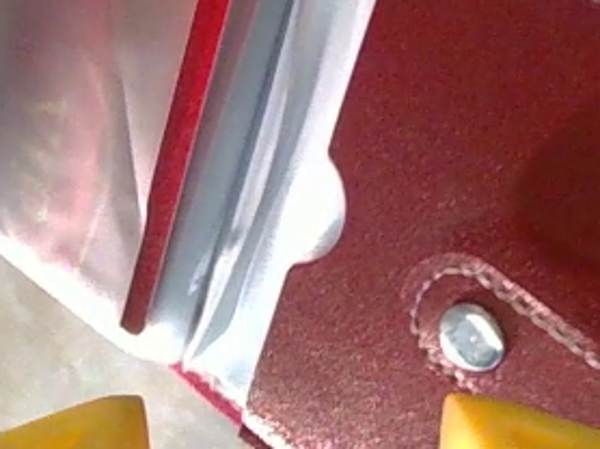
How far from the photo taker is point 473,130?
0.121m

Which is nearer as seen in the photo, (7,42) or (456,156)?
(456,156)

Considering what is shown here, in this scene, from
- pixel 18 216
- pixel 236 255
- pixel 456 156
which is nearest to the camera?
pixel 456 156

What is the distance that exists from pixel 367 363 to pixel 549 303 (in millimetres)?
35

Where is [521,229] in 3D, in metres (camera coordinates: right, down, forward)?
(0.031, 0.001, 0.121)

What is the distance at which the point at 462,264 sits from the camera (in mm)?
128

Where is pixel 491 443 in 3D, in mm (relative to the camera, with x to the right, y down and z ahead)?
(17, 20, 80)

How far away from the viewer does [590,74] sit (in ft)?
0.362

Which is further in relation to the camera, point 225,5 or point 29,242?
point 29,242

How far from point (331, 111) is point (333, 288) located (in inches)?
1.17

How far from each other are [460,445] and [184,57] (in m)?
0.080

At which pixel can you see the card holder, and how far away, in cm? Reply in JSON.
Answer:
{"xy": [549, 130], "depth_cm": 11.5}

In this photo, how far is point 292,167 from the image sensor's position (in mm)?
143

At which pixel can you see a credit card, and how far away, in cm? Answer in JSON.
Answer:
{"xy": [119, 44], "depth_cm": 14.6}

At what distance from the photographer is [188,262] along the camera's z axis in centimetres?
15.8

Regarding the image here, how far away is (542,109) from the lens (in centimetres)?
11.5

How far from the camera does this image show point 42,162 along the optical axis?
6.56 inches

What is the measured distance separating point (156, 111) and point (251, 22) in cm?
2.4

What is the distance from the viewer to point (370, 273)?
0.454 ft
